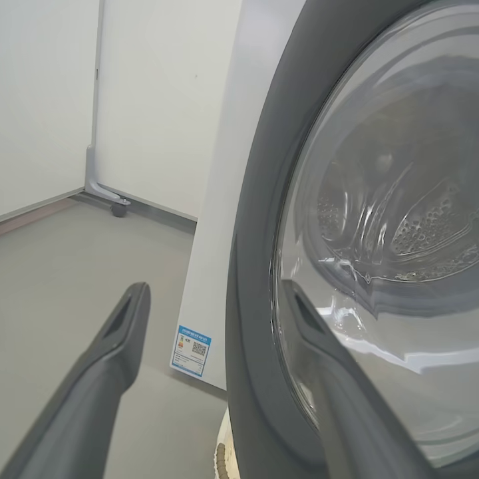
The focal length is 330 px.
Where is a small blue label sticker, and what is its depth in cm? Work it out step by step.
Position in the image: (193, 343)
Opposite edges: (175, 347), (206, 355)
Span in pixels = sqrt((206 - 175)^2 + (355 - 347)^2) = 32 px
Real span: about 5.9 cm
Distance = focal length * real span / span in pixels = 330 * 5.9 / 32 = 60.8 cm
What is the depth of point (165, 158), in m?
1.115
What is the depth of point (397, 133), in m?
0.380
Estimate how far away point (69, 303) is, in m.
0.760
